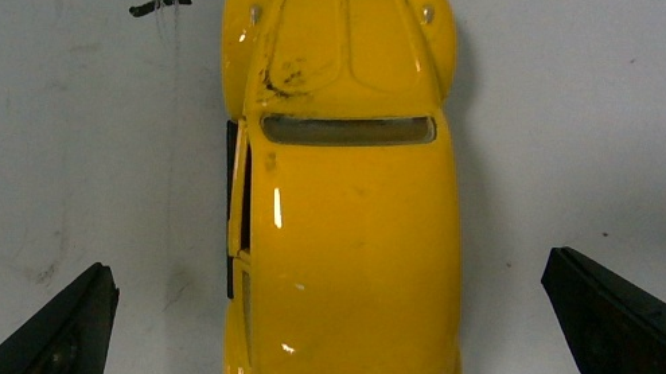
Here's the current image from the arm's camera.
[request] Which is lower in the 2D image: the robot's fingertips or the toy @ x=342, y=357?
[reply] the toy @ x=342, y=357
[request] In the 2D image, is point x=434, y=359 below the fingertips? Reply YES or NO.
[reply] YES
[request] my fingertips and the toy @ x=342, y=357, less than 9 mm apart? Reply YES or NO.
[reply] NO
